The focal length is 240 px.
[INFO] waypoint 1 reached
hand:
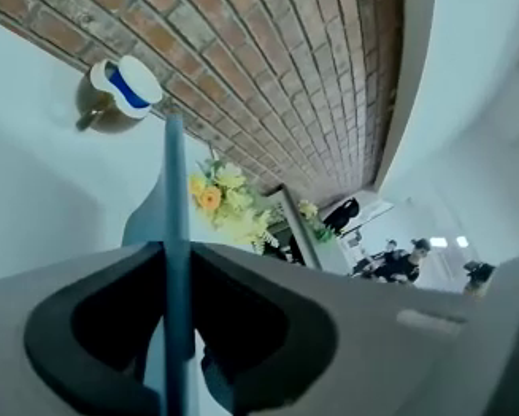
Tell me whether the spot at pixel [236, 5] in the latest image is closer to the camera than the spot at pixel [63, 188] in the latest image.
no
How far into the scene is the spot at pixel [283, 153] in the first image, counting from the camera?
110.2 cm
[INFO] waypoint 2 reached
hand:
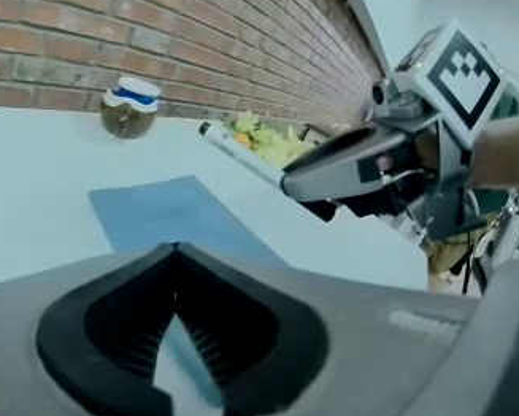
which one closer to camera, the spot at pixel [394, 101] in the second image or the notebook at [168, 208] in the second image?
the spot at pixel [394, 101] in the second image
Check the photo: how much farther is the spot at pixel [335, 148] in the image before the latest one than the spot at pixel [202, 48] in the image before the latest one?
92.8 cm
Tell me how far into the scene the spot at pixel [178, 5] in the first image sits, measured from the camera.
30.9 cm
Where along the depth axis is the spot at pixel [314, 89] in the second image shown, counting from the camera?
128.6 cm
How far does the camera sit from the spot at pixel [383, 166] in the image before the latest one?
204.2 cm
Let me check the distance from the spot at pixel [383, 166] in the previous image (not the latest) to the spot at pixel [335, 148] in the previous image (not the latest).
92.5 cm
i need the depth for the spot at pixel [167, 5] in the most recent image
39.7 cm
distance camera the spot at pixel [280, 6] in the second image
68.5 cm
